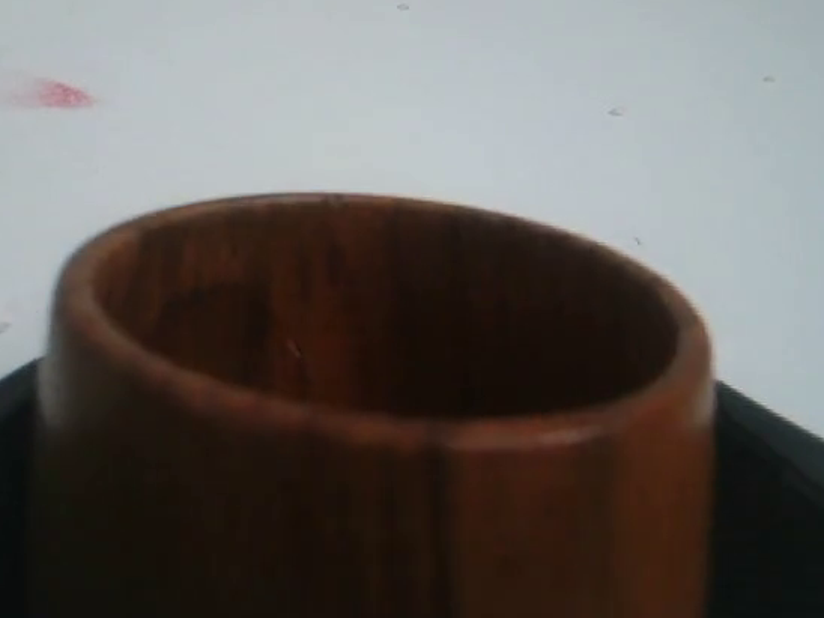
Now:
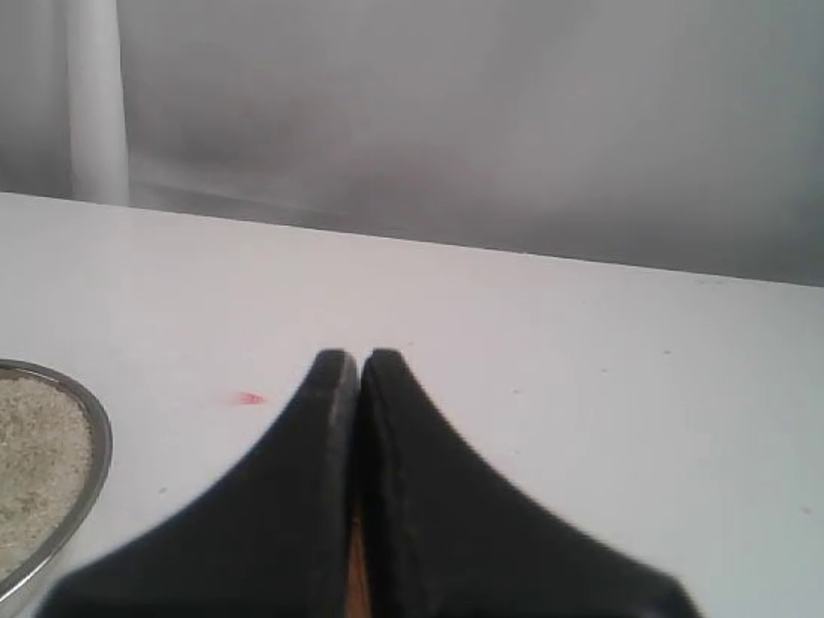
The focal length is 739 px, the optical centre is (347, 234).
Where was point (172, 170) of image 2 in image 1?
out of view
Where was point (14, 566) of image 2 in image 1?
out of view
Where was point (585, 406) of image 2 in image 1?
[772, 171]
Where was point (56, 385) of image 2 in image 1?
out of view
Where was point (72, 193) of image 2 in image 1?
out of view
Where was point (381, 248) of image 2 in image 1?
out of view
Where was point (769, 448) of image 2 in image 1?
out of view
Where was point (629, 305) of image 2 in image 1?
out of view
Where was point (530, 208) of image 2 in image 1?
out of view
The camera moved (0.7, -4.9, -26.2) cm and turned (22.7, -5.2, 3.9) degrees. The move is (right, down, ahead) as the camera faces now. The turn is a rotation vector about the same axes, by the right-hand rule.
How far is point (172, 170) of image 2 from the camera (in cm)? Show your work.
Same point in image 1: out of view, so can't triangulate
Estimated depth ≈ 93.2 cm
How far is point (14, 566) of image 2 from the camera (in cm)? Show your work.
Same point in image 1: out of view, so can't triangulate
Estimated depth ≈ 32.2 cm
